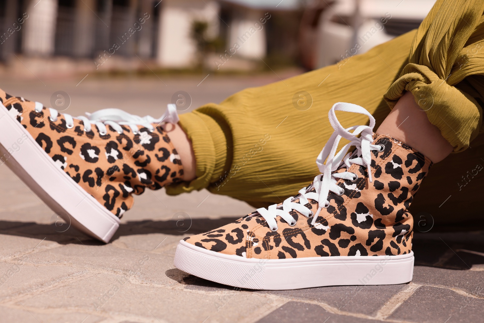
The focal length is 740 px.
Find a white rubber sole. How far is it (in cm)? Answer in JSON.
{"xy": [292, 269], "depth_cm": 79.0}
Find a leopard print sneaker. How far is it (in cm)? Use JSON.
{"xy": [324, 222], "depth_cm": 81.1}
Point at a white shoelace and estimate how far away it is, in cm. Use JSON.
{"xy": [113, 118], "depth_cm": 97.4}
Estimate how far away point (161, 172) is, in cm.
93.8
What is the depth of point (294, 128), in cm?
94.6
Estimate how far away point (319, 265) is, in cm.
80.0
